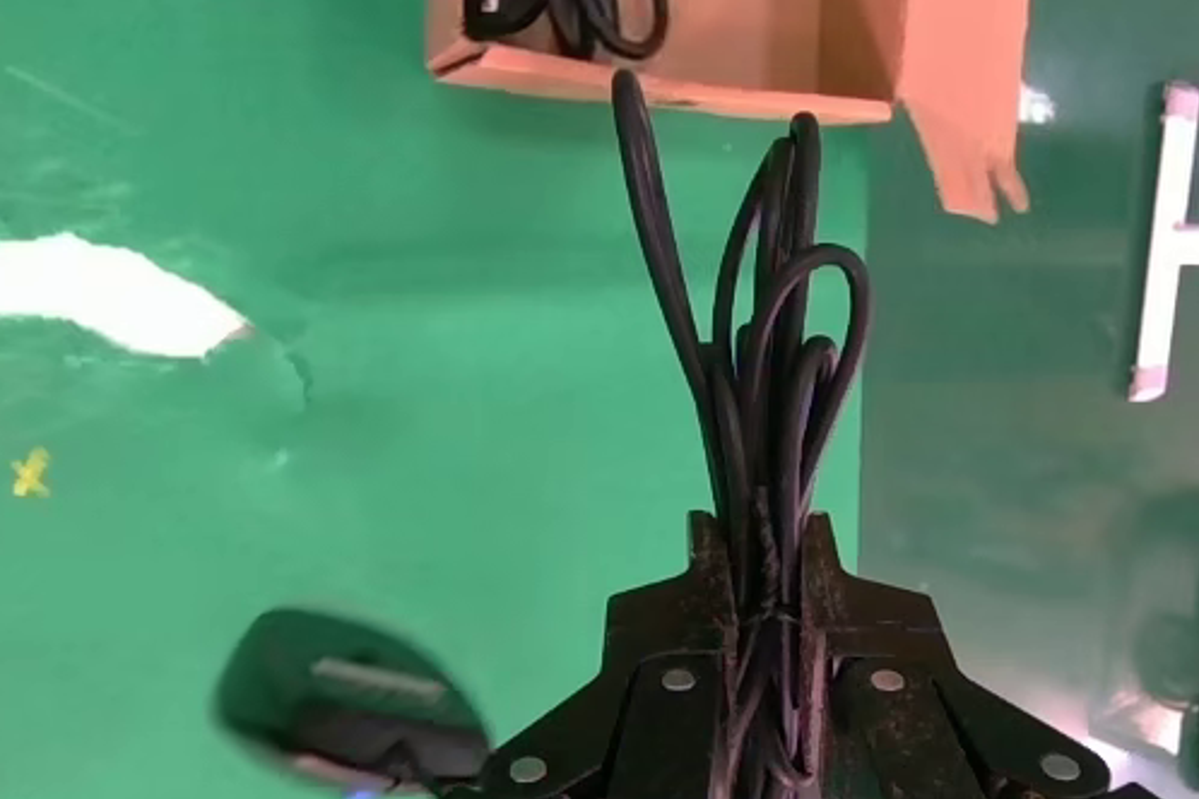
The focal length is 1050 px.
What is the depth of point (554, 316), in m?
0.418
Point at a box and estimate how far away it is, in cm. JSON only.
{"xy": [865, 13], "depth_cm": 43.9}
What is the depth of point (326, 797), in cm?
41.3
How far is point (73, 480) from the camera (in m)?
0.345
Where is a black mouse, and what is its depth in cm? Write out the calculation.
Position in the image: (350, 706)
Opposite edges: (326, 778), (392, 634)
Size in pixels = sqrt((392 - 326)**2 + (778 - 634)**2) = 158 px
True size ~ 6.2 cm
Depth = focal length * true size / size in pixels = 1050 * 6.2 / 158 = 41.2 cm
